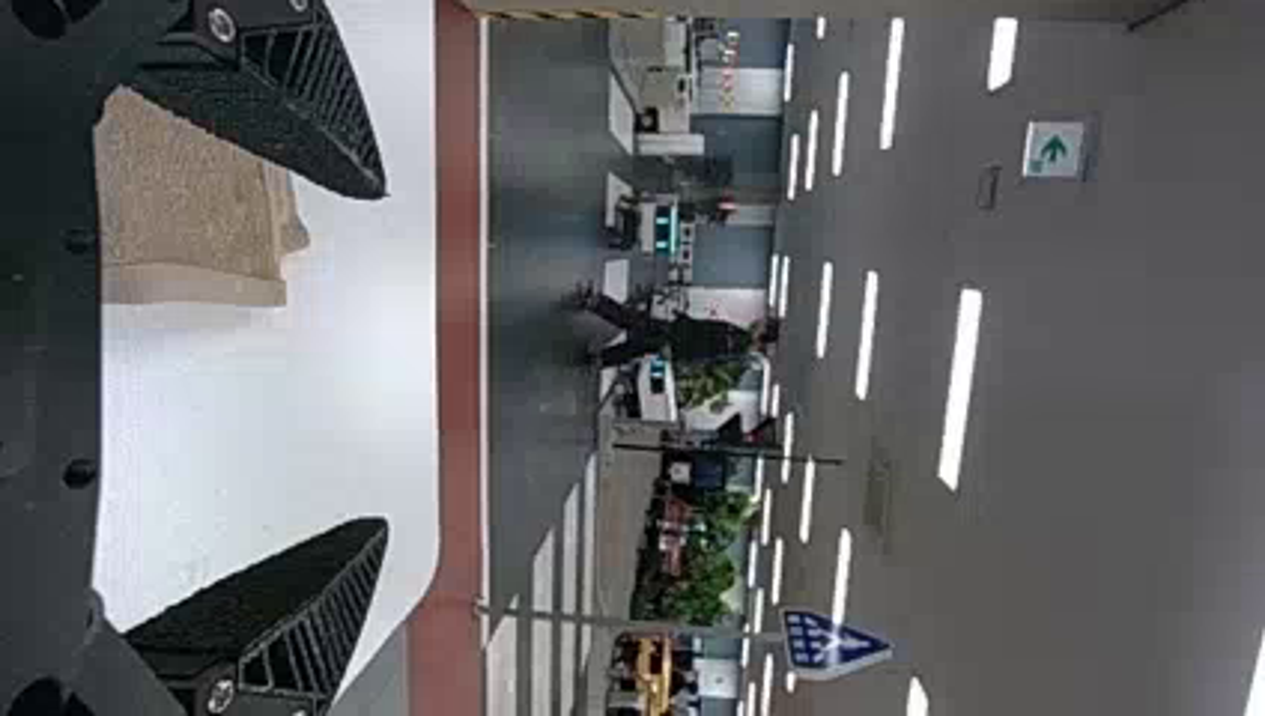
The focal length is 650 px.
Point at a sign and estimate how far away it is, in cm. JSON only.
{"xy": [1057, 138], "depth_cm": 275.7}
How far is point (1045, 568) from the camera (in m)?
2.957
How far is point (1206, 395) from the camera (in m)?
2.071
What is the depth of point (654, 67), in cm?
803.8
